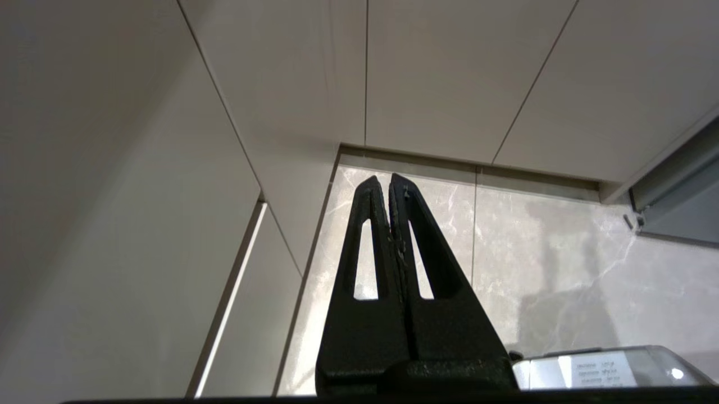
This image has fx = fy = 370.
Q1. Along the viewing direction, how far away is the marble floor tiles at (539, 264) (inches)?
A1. 35.6

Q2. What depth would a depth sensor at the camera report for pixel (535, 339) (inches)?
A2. 33.1

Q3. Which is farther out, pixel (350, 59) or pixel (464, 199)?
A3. pixel (464, 199)

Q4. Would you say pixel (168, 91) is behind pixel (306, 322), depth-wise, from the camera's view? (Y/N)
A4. N

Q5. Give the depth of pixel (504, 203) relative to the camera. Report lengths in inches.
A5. 38.2

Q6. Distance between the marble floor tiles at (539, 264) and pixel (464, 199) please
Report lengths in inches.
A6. 9.6

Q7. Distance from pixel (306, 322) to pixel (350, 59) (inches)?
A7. 23.1

